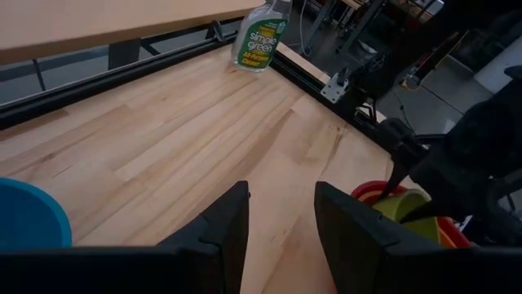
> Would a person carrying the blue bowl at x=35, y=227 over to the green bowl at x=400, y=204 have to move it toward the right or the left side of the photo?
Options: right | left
right
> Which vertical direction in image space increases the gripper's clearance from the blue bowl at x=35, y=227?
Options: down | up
up
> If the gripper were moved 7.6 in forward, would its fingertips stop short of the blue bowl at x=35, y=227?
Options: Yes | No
No
